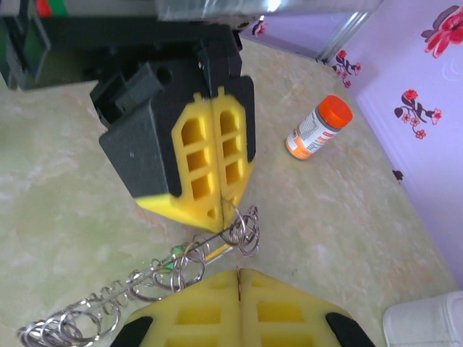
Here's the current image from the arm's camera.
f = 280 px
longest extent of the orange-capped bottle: 0.114 meters
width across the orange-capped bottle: 0.048 meters
